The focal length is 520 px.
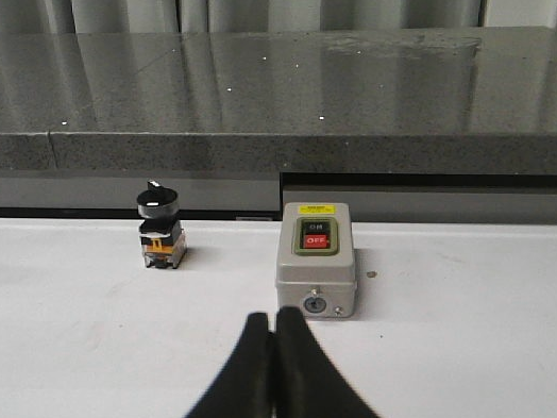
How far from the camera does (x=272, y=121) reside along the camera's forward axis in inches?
20.53

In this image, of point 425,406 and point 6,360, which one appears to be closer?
point 425,406

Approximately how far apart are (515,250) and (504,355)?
144 millimetres

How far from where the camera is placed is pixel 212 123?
51.9cm

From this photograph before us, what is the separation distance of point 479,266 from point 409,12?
73.9 cm

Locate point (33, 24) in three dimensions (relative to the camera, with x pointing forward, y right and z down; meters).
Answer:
(1.114, -0.521, -0.391)

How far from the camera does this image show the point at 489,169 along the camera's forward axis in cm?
47.9

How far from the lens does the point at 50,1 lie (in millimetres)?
1061

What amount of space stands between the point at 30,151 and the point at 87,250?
0.378ft

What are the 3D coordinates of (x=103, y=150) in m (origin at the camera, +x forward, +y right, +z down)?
(0.503, -0.169, -0.056)

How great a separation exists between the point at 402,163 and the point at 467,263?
0.345 feet

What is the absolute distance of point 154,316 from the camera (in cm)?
40.4

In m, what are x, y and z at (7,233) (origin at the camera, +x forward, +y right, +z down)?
(0.524, -0.271, 0.024)

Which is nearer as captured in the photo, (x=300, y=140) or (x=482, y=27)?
(x=300, y=140)

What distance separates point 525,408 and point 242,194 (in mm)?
308

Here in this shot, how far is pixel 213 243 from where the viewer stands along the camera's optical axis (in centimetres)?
49.9

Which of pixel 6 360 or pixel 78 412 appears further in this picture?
pixel 6 360

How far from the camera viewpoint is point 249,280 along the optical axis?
0.443 m

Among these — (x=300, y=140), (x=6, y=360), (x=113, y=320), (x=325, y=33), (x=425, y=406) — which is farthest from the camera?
(x=325, y=33)

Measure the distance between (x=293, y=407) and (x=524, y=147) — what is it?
45.3 cm

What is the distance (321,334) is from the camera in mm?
381

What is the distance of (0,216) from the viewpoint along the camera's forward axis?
558 millimetres

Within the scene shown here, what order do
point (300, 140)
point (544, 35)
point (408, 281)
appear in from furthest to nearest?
1. point (544, 35)
2. point (300, 140)
3. point (408, 281)
